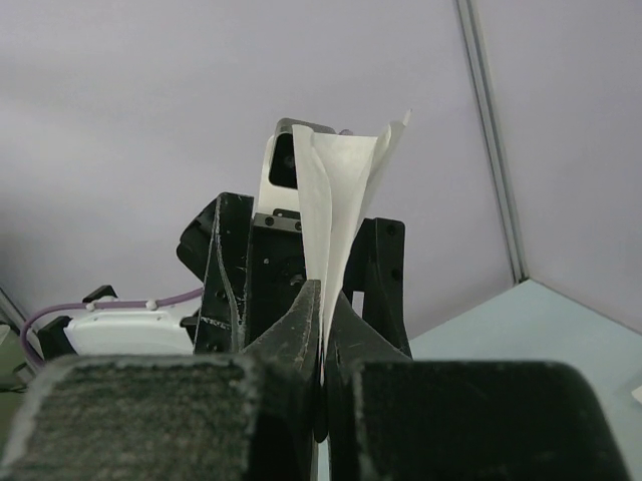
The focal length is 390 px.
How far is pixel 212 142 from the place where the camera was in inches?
28.72

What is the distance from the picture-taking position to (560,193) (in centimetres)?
76.1

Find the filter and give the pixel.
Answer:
(341, 191)

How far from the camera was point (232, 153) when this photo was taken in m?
0.745

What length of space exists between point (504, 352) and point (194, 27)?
83.6cm

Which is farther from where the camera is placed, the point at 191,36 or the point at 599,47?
the point at 191,36

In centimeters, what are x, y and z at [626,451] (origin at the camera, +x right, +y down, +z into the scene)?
(41.8, 29.0, 53.9)

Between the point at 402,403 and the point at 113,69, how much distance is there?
2.579ft

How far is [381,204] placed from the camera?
86.1 cm

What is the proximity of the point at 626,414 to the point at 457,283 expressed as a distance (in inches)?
17.29

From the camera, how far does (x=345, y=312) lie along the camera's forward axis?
0.348 ft

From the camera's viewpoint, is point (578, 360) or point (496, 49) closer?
point (578, 360)

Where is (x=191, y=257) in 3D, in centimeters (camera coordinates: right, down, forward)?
(-11.4, 1.2, 33.4)

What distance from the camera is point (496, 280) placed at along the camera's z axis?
1.000m

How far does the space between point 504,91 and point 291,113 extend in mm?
434

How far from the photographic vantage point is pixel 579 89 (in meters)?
0.631

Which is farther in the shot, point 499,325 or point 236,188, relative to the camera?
point 499,325

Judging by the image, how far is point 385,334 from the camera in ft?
0.687
